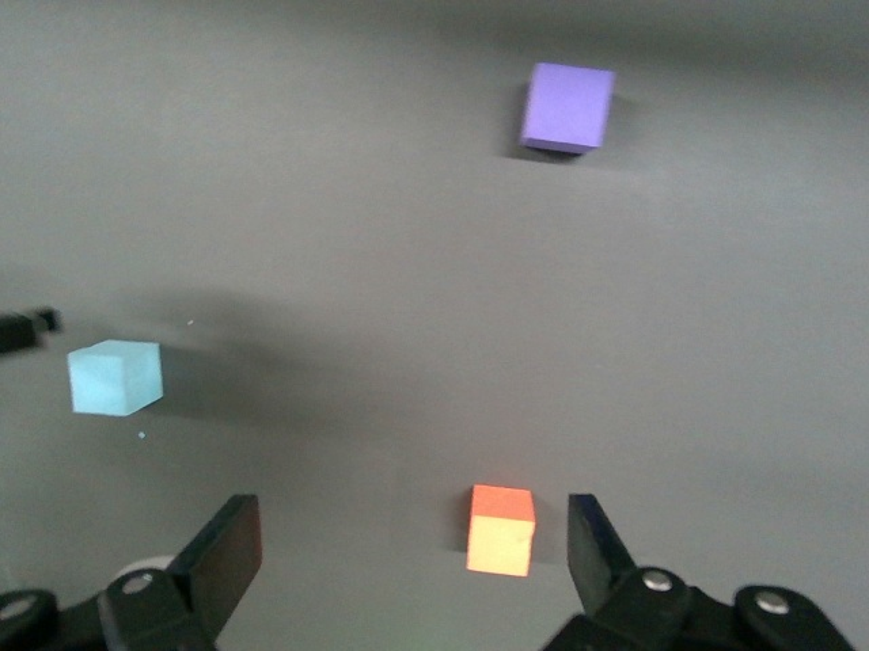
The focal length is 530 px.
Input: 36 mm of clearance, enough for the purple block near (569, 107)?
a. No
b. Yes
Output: a
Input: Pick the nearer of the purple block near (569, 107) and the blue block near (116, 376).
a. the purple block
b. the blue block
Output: a
